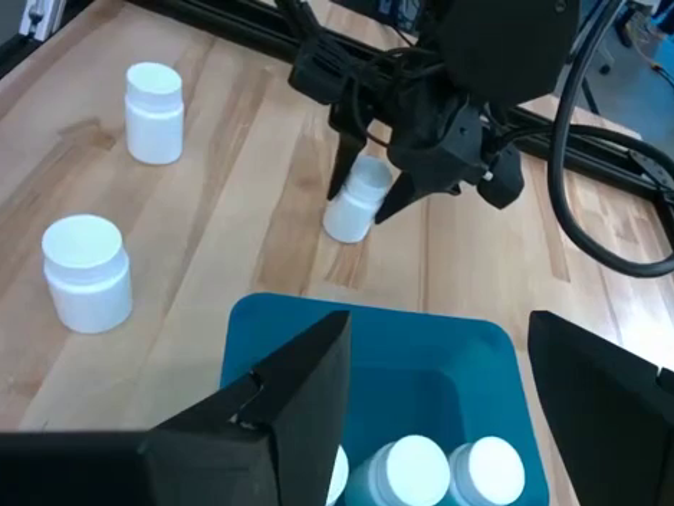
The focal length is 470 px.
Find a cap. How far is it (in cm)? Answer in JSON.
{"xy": [153, 79], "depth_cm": 33.9}
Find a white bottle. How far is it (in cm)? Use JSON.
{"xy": [398, 483], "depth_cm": 23.1}
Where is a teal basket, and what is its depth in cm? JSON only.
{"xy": [433, 375], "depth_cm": 35.9}
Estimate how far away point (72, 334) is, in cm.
28.0
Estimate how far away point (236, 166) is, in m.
0.409
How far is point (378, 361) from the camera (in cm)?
34.6
